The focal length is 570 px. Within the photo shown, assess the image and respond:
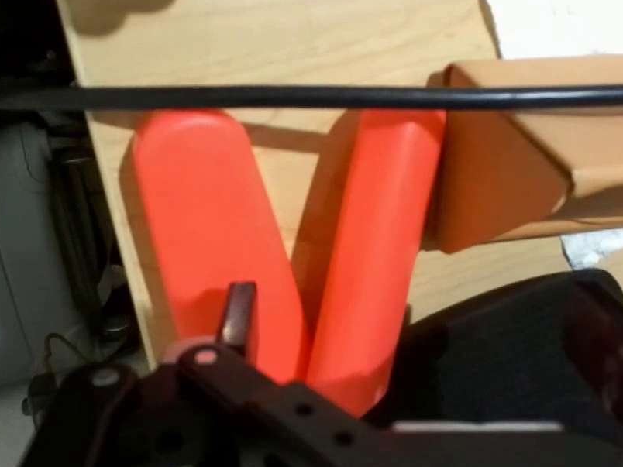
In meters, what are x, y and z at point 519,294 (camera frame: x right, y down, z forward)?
(0.084, 0.025, 0.231)

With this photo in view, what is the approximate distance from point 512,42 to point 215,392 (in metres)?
0.162

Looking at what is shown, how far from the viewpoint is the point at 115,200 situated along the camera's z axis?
0.568ft

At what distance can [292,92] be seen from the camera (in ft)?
0.507

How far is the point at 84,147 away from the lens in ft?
2.360

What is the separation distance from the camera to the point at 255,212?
0.169m

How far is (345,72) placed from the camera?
18.4 cm

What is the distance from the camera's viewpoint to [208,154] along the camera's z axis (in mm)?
159

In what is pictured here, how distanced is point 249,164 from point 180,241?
0.098ft

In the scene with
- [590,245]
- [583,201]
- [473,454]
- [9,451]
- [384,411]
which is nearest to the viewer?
[473,454]

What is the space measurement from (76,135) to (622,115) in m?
0.669

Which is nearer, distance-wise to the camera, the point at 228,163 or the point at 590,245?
the point at 228,163

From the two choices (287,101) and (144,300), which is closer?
(287,101)

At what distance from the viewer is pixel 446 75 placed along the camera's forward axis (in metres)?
0.190

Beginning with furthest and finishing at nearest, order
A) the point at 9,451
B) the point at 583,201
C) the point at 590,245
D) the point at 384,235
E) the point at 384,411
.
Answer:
the point at 9,451, the point at 590,245, the point at 384,411, the point at 384,235, the point at 583,201

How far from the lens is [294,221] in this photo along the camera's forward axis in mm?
197

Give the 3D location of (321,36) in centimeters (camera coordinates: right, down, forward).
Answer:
(0.3, -6.1, 17.8)

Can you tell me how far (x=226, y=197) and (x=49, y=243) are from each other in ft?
2.035

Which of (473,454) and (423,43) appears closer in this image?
(473,454)

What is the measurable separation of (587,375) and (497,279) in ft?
0.300

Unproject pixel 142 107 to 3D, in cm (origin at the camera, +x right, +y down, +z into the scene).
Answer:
(-4.5, -3.4, 15.3)

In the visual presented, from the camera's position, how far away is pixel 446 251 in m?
0.205
